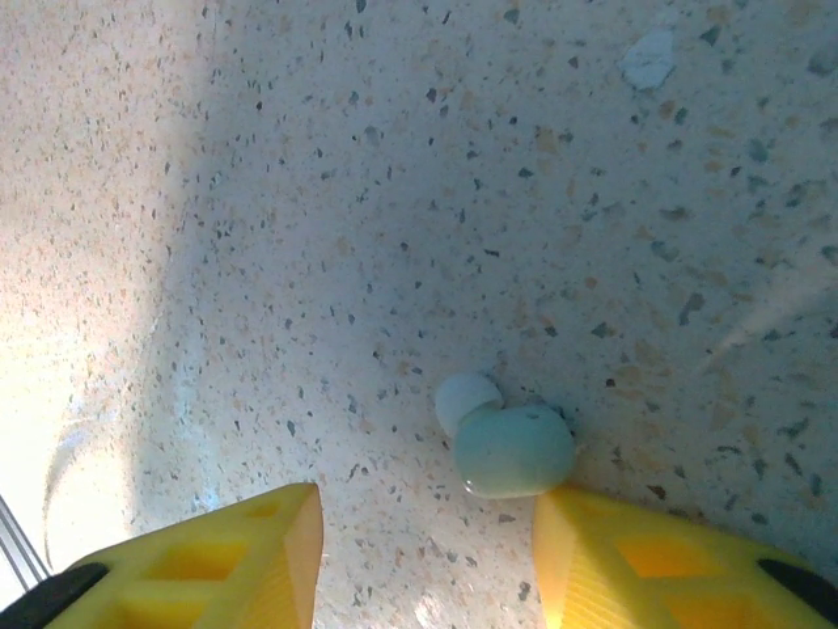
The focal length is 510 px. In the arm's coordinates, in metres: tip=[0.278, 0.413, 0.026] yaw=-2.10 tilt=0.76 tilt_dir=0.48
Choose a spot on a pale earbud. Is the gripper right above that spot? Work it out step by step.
Pale earbud: pixel (513, 450)
Where the gripper would land: (470, 486)
Error right in the picture ≈ 0.016 m
Error up in the picture ≈ 0.013 m
Picture right, in the arm's axes = (cos(yaw), sin(yaw)) = (cos(-2.10), sin(-2.10)) = (-0.505, -0.863)
Picture up, in the arm's axes = (-sin(yaw), cos(yaw)) = (0.863, -0.505)
Move = error right × picture right + error up × picture up = 0.016 × (-0.505, -0.863) + 0.013 × (0.863, -0.505) = (0.003, -0.020) m
Target = tip + move = (0.278, 0.413) + (0.003, -0.020) = (0.281, 0.393) m
Length of the move = √(0.003² + (-0.020)²) = 0.02022 m
Lined up (within 0.02 m)? 0.02022 ≥ 0.02, so no
